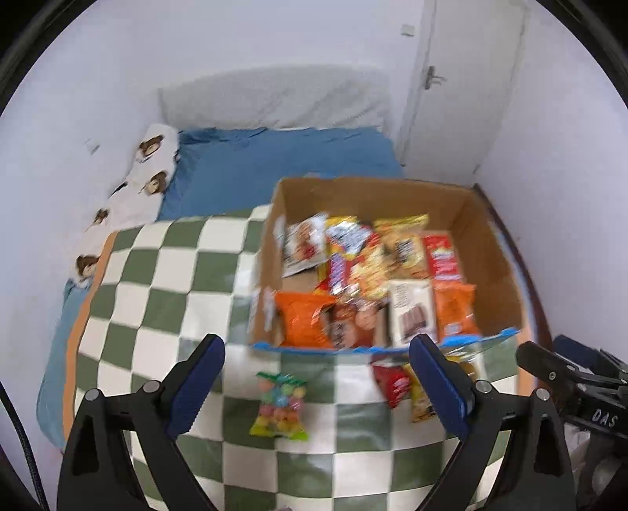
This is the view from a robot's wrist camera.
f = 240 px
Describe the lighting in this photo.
The scene is brightly and fairly evenly lit.
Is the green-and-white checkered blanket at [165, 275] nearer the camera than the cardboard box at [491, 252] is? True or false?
False
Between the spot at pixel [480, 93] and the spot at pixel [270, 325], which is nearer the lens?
The spot at pixel [270, 325]
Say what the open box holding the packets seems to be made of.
The open box seems to be made of brown cardboard.
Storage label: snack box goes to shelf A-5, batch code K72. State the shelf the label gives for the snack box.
Shelf A-5
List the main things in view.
In view are a bed with a checkered cover, a patterned pillow, a box of colourful packets, a few loose packets, a door and black gripper arms.
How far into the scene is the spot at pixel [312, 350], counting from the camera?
229 millimetres
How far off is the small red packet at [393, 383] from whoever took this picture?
273 millimetres
